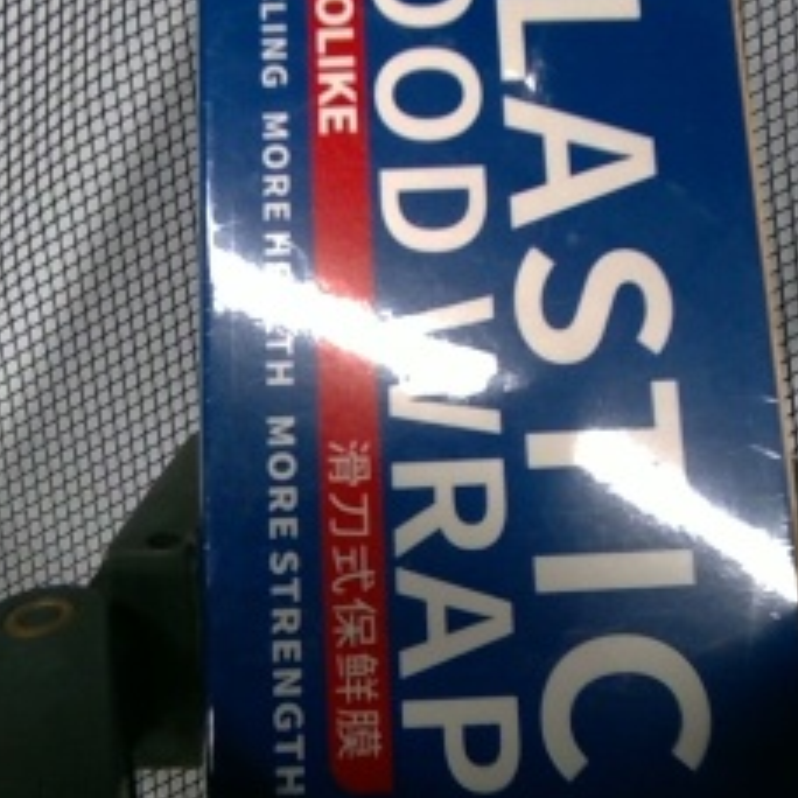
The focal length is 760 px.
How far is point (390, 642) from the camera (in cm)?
6.0
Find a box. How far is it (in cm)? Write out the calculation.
Pixel: (488, 397)
Opposite edges: (204, 413), (778, 413)
Size in the image = 778 - 204 = 574 px
Real size: about 4.8 cm
Depth = focal length * real size / size in the image = 760 * 4.8 / 574 = 6.4 cm
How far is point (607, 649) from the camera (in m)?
0.060
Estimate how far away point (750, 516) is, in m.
0.062
